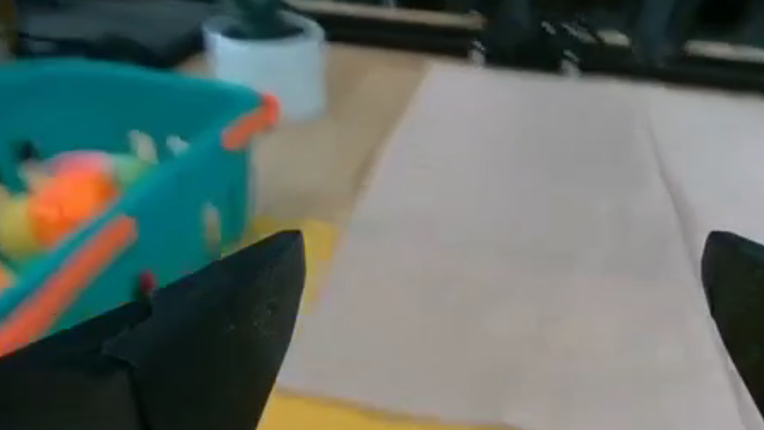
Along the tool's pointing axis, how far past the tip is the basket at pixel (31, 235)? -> 16.1 centimeters
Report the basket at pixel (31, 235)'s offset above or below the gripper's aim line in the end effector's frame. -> Down 7.9 centimeters
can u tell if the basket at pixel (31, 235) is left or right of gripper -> Left
